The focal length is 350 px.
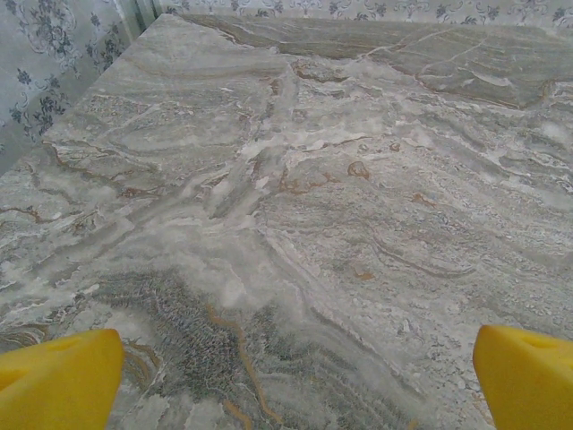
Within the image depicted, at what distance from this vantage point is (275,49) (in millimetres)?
330

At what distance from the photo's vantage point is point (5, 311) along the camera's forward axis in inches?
6.86

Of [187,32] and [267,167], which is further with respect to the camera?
[187,32]

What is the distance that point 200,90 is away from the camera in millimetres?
292

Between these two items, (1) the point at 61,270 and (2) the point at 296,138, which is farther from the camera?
(2) the point at 296,138

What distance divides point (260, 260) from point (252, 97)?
6.02 inches

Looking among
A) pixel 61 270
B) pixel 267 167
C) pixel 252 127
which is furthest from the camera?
pixel 252 127

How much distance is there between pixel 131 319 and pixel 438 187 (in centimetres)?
18.4

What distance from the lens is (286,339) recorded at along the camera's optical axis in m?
0.159

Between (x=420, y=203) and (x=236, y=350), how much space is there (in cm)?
12.9

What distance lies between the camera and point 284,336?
16.0 cm

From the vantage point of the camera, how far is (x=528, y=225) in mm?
191

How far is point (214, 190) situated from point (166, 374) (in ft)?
0.357

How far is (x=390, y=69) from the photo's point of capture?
0.977 feet

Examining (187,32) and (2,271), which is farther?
(187,32)

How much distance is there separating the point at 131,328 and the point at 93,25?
35.2 cm

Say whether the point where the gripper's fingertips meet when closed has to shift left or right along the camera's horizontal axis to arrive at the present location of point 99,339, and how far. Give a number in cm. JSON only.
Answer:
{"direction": "left", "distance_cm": 4.8}

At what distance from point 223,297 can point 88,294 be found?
0.231ft

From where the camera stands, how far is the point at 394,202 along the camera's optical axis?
20.6 cm

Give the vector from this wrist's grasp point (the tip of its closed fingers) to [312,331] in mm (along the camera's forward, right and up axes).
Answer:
(68, 9, -18)

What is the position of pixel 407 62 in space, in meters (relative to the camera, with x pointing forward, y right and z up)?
(0.304, 0.102, 0.133)

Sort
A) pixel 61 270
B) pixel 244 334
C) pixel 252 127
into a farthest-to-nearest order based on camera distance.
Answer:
1. pixel 252 127
2. pixel 61 270
3. pixel 244 334

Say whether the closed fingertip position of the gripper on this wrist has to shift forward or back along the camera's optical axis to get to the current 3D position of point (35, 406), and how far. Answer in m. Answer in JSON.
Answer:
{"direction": "back", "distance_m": 0.028}

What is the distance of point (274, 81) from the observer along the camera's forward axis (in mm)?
294

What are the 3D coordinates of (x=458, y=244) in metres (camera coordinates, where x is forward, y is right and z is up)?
(0.186, 0.089, -0.015)

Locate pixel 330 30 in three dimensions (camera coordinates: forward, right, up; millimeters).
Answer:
(349, 40, 184)

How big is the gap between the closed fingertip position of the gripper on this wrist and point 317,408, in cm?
6.5
